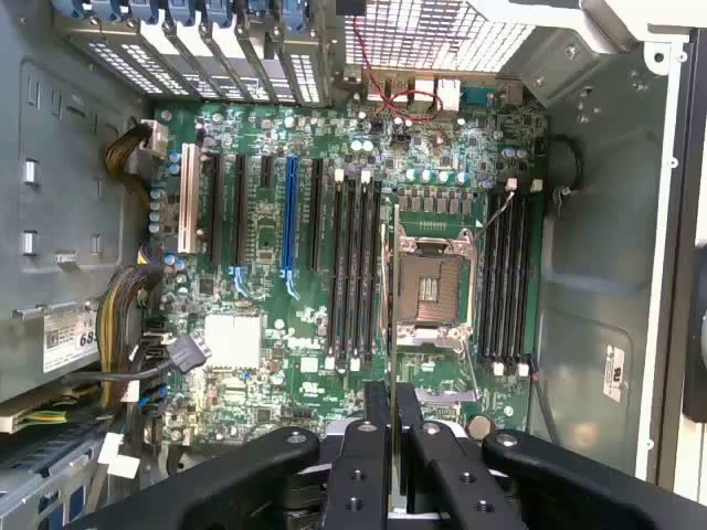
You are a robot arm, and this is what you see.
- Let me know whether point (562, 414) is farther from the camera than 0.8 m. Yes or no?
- no
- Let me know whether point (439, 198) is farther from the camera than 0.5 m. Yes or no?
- no
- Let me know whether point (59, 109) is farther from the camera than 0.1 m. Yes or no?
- yes
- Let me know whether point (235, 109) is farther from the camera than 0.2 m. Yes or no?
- yes
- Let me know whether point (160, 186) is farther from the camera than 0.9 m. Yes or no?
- no
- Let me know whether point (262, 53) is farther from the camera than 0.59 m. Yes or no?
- no
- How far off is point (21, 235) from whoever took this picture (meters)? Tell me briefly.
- The camera sees point (21, 235) at a depth of 0.226 m.
